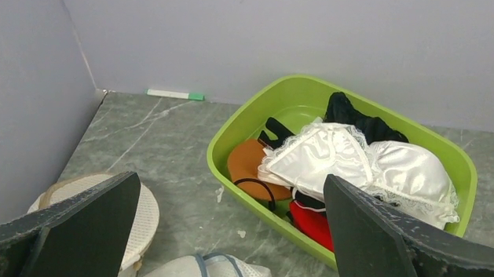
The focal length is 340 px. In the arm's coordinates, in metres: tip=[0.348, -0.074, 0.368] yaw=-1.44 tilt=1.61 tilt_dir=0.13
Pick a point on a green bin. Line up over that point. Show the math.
Green bin: pixel (227, 147)
Where the gripper would land: below the image
Offset right in the image ≈ -0.023 m
Offset up in the image ≈ 0.268 m
Image right, in the arm's axes = (cos(yaw), sin(yaw)) = (cos(-1.44), sin(-1.44)) = (0.130, -0.991)
Image up, in the arm's axes = (-sin(yaw), cos(yaw)) = (0.991, 0.130)
Move = offset right · image right + offset up · image up = -0.023 · (0.130, -0.991) + 0.268 · (0.991, 0.130) = (0.263, 0.058) m
New position = tip + move = (0.348, -0.074) + (0.263, 0.058) = (0.611, -0.016) m
Distance to move = √(0.263² + 0.058²) = 0.269 m
Lined up to begin with (within 0.02 m)? 0.269 ≥ 0.02, so no
